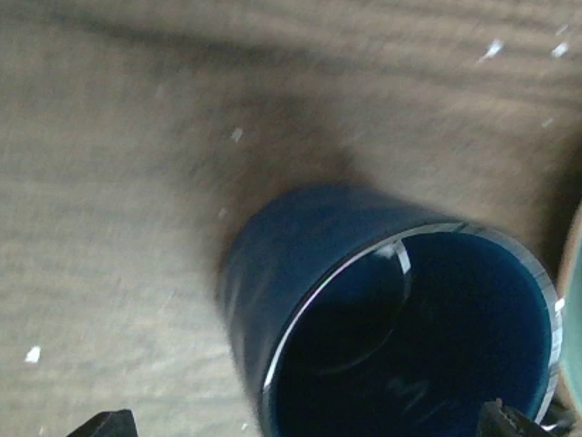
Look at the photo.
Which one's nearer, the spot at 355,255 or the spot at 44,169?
the spot at 355,255
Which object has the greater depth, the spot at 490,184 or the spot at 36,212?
the spot at 490,184
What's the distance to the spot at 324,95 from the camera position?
approximately 0.208 m
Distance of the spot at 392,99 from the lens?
approximately 0.216 m
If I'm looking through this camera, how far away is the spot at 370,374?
approximately 0.211 m
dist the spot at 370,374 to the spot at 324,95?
approximately 0.107 m
